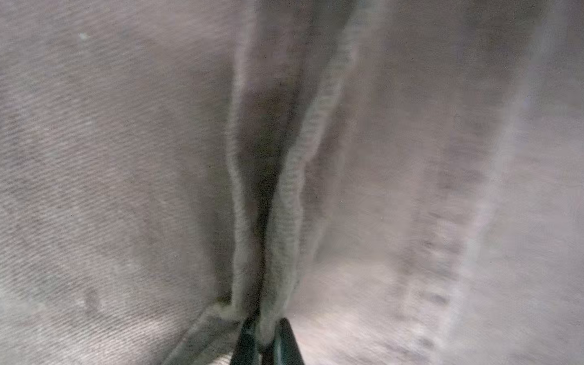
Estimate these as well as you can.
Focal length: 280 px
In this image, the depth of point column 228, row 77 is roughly 7.9 cm.
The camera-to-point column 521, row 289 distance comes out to 12.1 cm.
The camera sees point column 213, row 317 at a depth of 10.5 cm.
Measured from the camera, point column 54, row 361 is 9.5 cm away.
